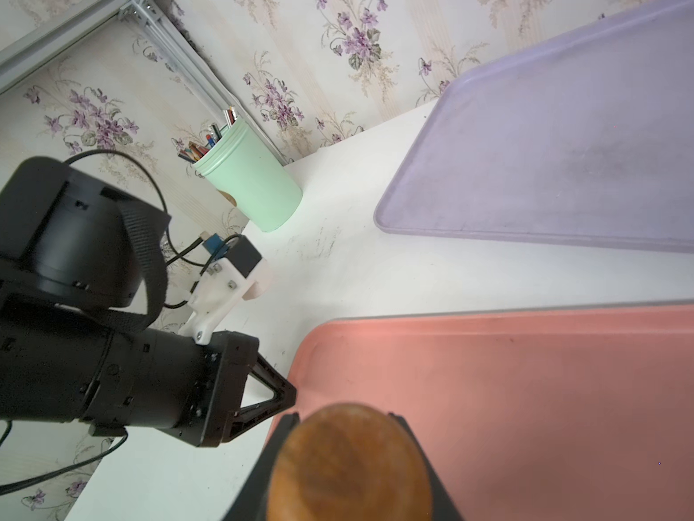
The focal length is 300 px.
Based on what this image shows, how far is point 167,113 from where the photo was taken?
575 millimetres

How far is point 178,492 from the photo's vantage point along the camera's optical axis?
0.300m

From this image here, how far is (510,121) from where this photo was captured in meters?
0.330

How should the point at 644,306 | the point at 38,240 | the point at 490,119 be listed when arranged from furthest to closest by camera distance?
the point at 490,119, the point at 644,306, the point at 38,240

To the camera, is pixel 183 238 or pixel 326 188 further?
pixel 183 238

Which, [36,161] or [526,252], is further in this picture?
[526,252]

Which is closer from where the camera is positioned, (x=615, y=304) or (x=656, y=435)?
(x=656, y=435)

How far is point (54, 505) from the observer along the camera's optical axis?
42.5cm

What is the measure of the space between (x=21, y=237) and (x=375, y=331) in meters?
0.235

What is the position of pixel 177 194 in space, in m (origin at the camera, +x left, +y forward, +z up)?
(0.339, 0.585, 0.123)

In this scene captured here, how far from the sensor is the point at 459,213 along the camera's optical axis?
0.974 ft

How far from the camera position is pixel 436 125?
1.343 feet

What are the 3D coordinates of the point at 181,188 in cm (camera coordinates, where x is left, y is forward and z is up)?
(33.4, 59.1, 13.5)

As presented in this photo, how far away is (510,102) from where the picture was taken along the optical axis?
348 mm

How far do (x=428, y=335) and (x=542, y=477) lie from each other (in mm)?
103

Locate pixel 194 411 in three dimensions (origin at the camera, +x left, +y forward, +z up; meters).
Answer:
(0.100, 0.193, -0.093)

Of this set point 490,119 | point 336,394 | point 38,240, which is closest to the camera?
point 38,240

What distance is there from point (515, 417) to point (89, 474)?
0.612 m

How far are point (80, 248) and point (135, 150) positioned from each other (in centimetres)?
49.8

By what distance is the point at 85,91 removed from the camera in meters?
0.482

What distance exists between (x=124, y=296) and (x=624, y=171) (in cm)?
34.6

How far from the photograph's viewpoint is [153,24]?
0.536m

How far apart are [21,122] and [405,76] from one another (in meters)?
0.589
